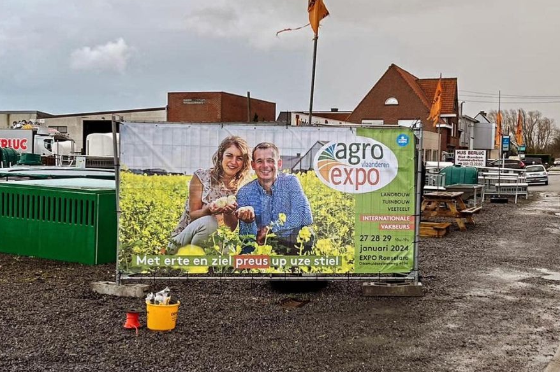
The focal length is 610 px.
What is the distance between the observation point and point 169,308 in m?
6.08

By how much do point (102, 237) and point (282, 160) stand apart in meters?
3.65

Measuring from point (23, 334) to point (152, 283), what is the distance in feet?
7.67

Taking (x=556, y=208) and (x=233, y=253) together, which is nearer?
(x=233, y=253)

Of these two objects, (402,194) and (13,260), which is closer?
(402,194)

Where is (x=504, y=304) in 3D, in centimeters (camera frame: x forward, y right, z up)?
(772, 284, -151)

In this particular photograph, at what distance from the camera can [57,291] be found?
25.5 feet

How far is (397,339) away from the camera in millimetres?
6080

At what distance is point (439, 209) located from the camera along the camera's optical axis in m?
15.8

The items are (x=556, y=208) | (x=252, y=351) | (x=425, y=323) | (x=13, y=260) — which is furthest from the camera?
(x=556, y=208)

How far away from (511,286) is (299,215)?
141 inches

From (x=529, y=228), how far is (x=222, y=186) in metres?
11.6

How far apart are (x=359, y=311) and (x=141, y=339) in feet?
8.47

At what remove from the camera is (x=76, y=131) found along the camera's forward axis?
66782mm

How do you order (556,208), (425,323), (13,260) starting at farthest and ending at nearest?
1. (556,208)
2. (13,260)
3. (425,323)

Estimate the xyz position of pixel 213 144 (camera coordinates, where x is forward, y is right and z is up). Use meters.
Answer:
(7.31, -0.79, 0.50)

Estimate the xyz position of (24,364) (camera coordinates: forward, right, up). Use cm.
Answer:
(512, -213, -149)

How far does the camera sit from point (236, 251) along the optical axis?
7399 mm

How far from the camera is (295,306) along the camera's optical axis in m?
7.23

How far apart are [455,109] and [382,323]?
61072 millimetres

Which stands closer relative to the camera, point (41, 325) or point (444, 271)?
point (41, 325)

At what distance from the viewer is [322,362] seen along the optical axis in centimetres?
537

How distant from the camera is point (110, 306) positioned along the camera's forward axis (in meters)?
7.02
